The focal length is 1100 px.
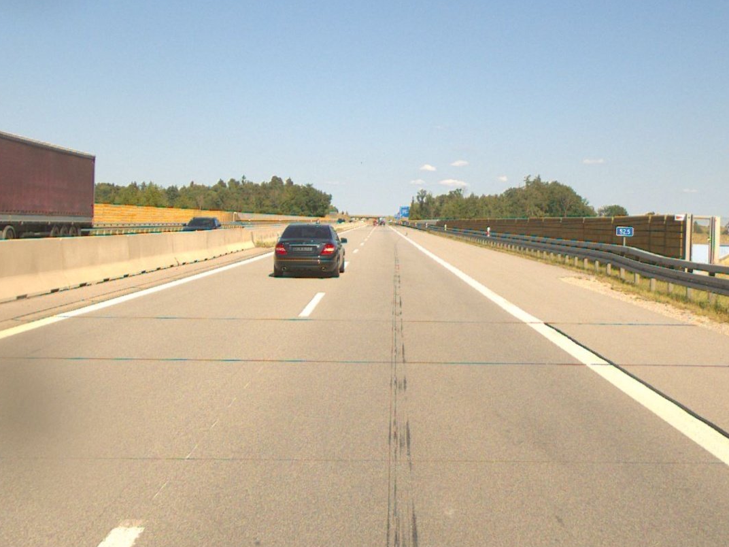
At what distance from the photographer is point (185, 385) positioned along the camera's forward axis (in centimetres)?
1019

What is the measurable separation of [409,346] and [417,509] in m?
7.46

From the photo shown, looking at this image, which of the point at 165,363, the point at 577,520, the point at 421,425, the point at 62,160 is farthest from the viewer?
the point at 62,160

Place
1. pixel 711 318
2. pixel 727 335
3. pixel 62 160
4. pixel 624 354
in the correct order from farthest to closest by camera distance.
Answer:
pixel 62 160, pixel 711 318, pixel 727 335, pixel 624 354

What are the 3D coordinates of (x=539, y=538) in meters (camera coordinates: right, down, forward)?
(0.86, 1.23, 5.40)

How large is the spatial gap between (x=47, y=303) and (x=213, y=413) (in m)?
11.4

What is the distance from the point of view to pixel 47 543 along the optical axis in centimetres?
526

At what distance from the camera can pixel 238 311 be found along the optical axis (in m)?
18.2

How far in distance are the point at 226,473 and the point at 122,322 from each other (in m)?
9.67

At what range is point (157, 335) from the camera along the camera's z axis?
46.8 feet

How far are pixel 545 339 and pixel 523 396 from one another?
182 inches

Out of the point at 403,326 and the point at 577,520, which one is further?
the point at 403,326

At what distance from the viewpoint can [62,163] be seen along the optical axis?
145ft

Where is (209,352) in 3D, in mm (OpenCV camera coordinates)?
(-1737, 845, 12537)

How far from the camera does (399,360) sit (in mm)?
12071

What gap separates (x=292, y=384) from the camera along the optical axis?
10185 mm

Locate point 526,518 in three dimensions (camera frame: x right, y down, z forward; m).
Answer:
(0.84, 1.20, 5.69)

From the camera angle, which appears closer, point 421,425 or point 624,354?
point 421,425

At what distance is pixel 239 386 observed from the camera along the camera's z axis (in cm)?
1004

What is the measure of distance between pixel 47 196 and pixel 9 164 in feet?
16.2

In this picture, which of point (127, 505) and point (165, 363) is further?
point (165, 363)

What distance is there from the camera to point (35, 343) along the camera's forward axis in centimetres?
1337

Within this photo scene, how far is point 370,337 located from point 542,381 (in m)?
4.11
